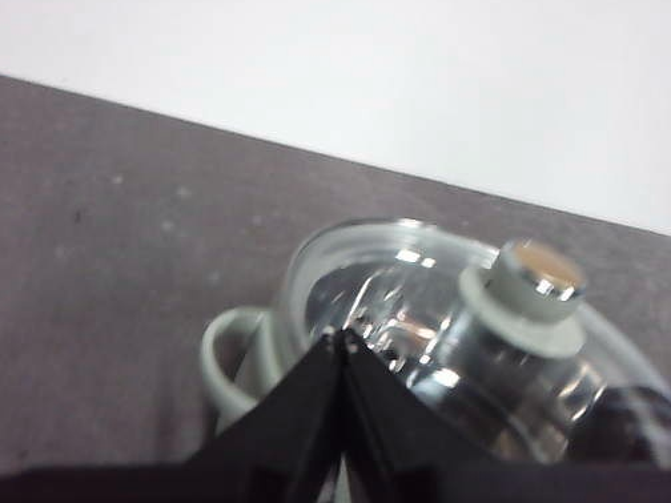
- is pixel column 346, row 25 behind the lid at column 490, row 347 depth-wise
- Yes.
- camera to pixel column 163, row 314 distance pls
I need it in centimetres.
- Roughly 46 cm.
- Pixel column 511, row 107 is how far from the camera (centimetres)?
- Roughly 89 cm.
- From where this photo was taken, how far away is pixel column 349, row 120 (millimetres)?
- Roughly 842 mm.
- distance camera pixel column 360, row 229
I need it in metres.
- Roughly 0.38 m.
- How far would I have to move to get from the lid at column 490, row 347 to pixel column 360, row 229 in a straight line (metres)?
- Roughly 0.12 m.
